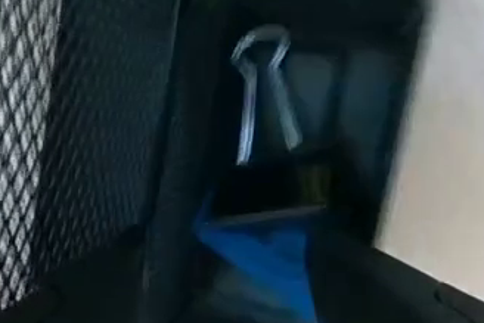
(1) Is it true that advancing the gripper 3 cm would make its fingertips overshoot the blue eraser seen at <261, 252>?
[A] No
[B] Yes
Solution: [B] Yes
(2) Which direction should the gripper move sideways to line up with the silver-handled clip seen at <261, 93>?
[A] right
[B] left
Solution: [A] right
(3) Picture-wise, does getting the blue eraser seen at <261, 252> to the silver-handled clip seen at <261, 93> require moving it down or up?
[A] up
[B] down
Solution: [A] up
